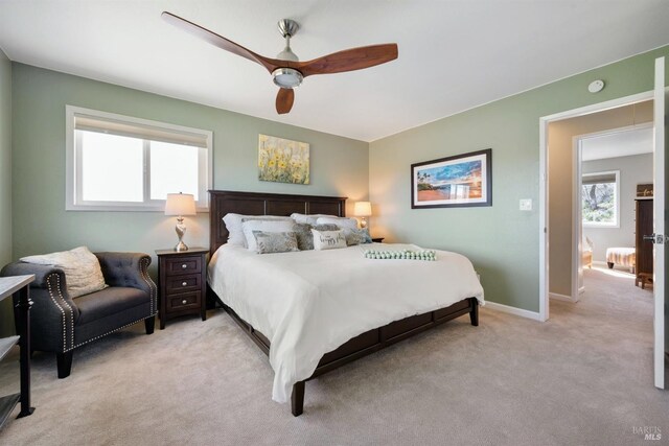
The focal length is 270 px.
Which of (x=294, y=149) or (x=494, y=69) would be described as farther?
(x=294, y=149)

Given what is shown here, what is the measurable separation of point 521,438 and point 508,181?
8.92 feet

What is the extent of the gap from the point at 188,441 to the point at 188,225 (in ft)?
8.34

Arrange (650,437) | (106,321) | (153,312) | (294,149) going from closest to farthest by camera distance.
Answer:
(650,437)
(106,321)
(153,312)
(294,149)

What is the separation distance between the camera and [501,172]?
10.8 ft

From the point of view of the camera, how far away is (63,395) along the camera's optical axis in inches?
66.9

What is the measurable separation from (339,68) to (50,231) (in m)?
3.15

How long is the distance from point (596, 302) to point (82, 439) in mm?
5231

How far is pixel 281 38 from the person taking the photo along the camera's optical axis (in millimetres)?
2139

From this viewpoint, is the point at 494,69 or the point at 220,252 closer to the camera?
the point at 494,69

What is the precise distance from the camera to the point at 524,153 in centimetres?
310

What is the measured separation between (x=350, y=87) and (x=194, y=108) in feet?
6.62

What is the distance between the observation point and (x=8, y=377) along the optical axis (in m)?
1.86

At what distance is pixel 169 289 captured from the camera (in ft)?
9.17

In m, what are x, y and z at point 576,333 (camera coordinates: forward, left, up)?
(2.60, -2.37, -1.08)

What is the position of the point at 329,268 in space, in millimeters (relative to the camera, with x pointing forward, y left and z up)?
(2014, 36, -348)

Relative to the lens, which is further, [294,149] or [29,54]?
[294,149]

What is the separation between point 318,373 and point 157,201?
9.21 ft

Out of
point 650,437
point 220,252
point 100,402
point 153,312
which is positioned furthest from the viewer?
point 220,252

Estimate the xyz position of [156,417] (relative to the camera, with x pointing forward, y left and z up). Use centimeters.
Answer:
(152, 102, -111)

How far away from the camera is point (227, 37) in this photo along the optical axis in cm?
212

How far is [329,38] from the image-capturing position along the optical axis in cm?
214

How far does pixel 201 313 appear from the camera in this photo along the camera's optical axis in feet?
9.77
